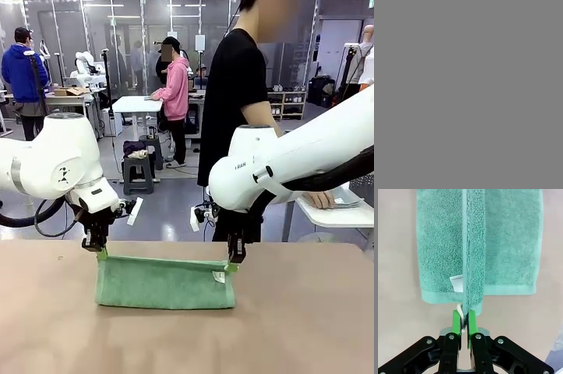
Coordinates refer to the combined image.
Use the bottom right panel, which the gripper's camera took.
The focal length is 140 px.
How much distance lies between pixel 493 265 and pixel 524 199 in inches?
4.84

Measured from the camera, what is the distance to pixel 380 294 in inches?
8.65

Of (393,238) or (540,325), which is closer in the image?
(393,238)

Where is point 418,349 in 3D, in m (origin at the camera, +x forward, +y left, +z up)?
(0.087, 0.037, -0.048)

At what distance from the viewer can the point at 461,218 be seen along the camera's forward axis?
18.8 centimetres

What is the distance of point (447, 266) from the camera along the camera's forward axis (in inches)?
8.03

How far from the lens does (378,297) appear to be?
0.22m

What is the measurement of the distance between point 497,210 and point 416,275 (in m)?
0.16

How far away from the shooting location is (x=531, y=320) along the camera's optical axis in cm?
26.8

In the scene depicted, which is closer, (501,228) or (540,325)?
(501,228)

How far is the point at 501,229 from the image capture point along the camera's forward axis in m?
0.20

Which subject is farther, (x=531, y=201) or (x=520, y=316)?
(x=520, y=316)

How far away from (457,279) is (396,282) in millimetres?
105

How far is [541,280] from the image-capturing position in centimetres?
24.0

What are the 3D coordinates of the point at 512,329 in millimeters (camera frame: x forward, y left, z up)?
(269, -88, -98)

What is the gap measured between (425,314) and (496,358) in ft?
0.58

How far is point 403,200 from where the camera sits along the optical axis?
17.4 cm
